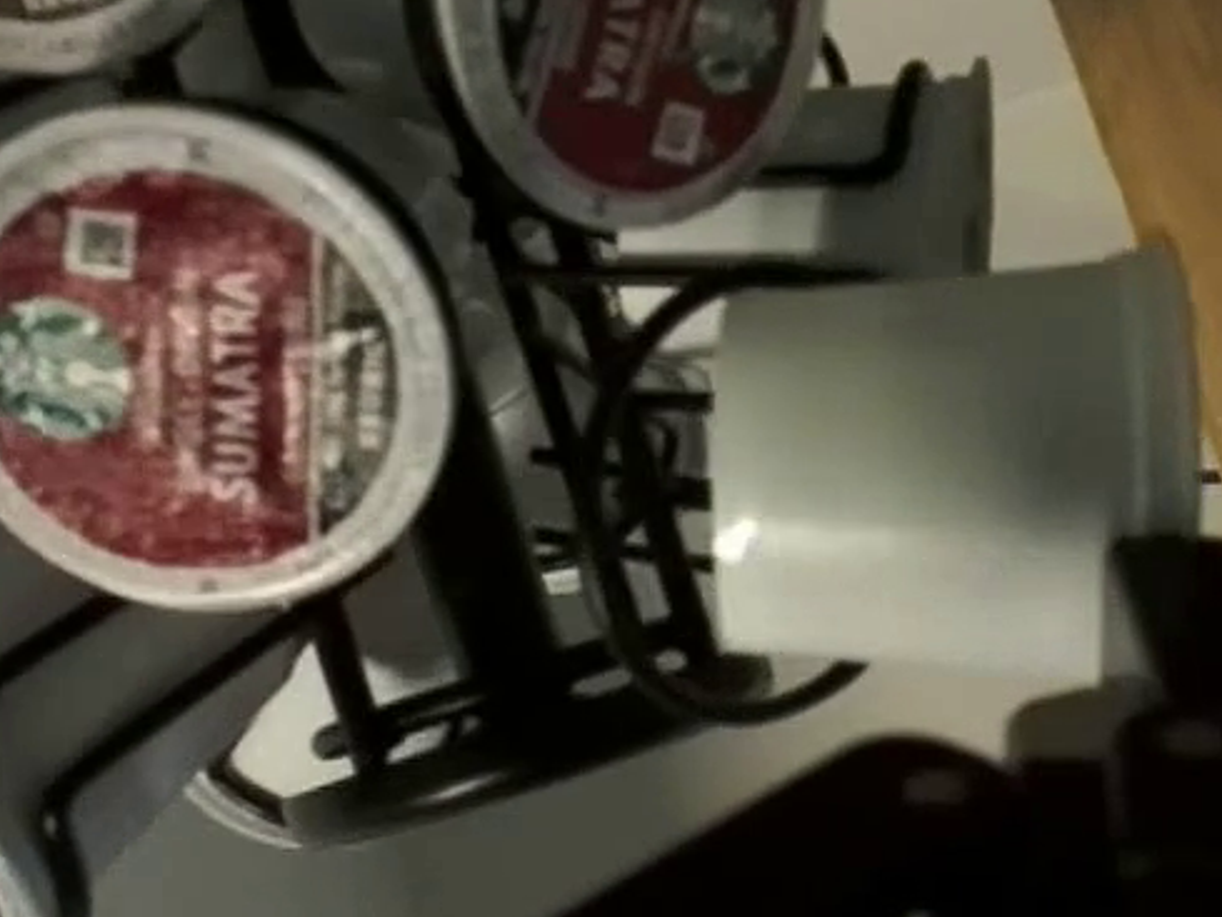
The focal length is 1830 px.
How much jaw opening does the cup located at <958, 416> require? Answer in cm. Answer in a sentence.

In reality, the cup located at <958, 416> is 4.8cm wide.

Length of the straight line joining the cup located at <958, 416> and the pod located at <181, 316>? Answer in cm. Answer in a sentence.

Taking depth into account, the cup located at <958, 416> and the pod located at <181, 316> are 7.5cm apart.

